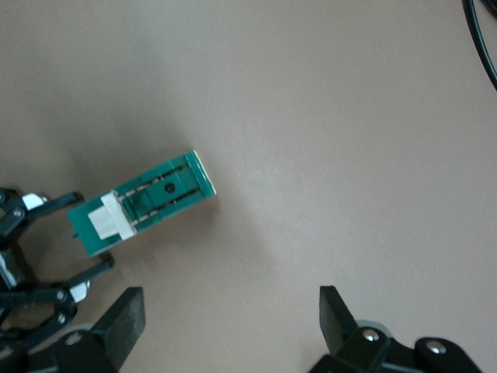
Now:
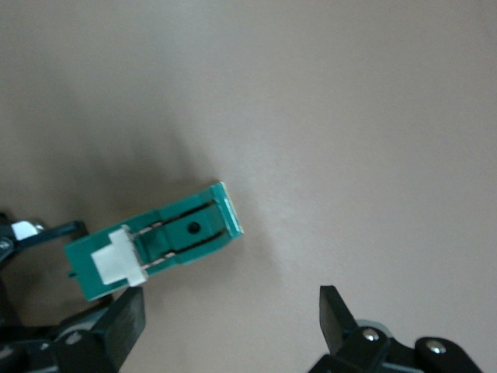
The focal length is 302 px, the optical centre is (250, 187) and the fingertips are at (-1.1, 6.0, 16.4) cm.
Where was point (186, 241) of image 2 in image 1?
[165, 199]
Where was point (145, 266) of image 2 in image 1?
[133, 223]
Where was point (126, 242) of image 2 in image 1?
[116, 203]
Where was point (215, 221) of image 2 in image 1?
[188, 181]
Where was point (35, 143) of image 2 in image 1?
[34, 128]
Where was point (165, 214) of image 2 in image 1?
[145, 178]
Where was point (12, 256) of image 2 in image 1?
[25, 224]
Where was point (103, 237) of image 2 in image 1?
[97, 202]
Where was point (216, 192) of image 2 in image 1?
[189, 158]
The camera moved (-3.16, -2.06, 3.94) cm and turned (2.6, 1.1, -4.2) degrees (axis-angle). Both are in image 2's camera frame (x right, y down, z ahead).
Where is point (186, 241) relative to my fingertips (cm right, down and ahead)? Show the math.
Match in image 1: (165, 199)
Lens distortion: small
Corrected for the turn = (165, 199) rotated by (-2.6, -1.1, 4.2) degrees = (157, 206)
Parallax in y = 206 - 241 = -35 px
Pixels from centre = 206 - 187 = 19 px
Depth = (focal length * move down - pixels from centre * move ahead) / parallax = (302 * (-2.06) - 19 * 3.94) / (-35) = (-622.12 - 74.86) / (-35) = -696.98 / (-35) = 19.9 cm
Right of the camera = (x - centre x) * depth / focal length = (186 - 250) * 19.9 / 302 = -4.2 cm
Down from the camera = (y - centre y) * depth / focal length = (241 - 187) * 19.9 / 302 = 3.6 cm
From the fingertips = (right, down, depth) - fingertips = (-4.2, 3.6, 19.9) - (-1.1, 6.0, 16.4) = (-3.1, -2.4, 3.5) cm
If I closed now, would that point be between the fingertips? no
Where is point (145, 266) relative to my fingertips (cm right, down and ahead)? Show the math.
Match in image 1: (133, 223)
Lens distortion: small
Corrected for the turn = (133, 223) rotated by (-2.6, -1.1, 4.2) degrees = (123, 228)
Parallax in y = 228 - 266 = -38 px
Pixels from centre = 228 - 187 = 41 px
Depth = (focal length * move down - pixels from centre * move ahead) / parallax = (302 * (-2.06) - 41 * 3.94) / (-38) = (-622.12 - 161.54) / (-38) = -783.66 / (-38) = 20.6 cm
Right of the camera = (x - centre x) * depth / focal length = (145 - 250) * 20.6 / 302 = -7.2 cm
Down from the camera = (y - centre y) * depth / focal length = (266 - 187) * 20.6 / 302 = 5.4 cm
From the fingertips = (right, down, depth) - fingertips = (-7.2, 5.4, 20.6) - (-1.1, 6.0, 16.4) = (-6.1, -0.6, 4.2) cm
If I closed now, would that point be between the fingertips? no
